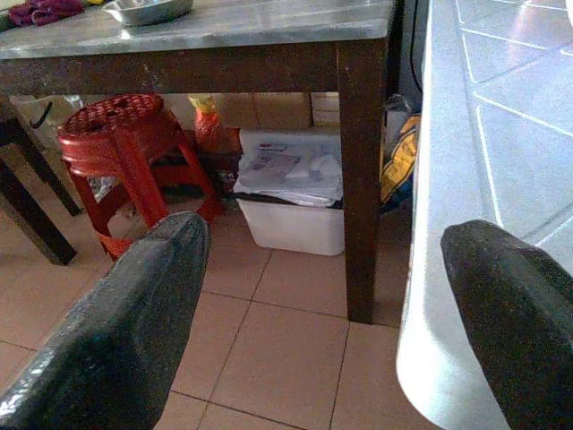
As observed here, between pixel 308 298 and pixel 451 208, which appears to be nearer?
pixel 451 208

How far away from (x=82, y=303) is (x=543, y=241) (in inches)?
6.25

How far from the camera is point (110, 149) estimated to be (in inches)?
34.95

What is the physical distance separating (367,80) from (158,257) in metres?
0.472

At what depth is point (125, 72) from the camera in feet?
2.004

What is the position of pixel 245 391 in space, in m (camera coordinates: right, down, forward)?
(-0.095, 0.424, 0.838)

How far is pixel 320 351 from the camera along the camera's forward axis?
0.877 m

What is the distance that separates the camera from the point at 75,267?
1.188 m

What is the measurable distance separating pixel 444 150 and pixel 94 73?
649mm

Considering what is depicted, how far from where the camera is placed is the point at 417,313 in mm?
122

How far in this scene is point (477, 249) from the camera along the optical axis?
8.5 centimetres

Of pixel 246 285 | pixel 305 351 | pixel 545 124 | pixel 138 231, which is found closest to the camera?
pixel 545 124

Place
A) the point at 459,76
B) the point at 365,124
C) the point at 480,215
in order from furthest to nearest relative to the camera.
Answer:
the point at 365,124, the point at 459,76, the point at 480,215

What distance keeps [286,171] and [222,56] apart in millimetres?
482

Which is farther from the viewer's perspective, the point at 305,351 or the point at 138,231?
the point at 138,231

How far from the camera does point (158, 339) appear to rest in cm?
6.9

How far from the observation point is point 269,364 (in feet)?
2.866

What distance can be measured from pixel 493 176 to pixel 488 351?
0.394 feet

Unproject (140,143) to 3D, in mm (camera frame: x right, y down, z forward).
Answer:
(-370, -167, 910)

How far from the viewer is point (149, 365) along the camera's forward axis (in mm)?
65

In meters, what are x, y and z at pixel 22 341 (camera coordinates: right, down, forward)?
(-0.735, 0.367, 1.001)

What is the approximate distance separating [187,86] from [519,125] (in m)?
0.510
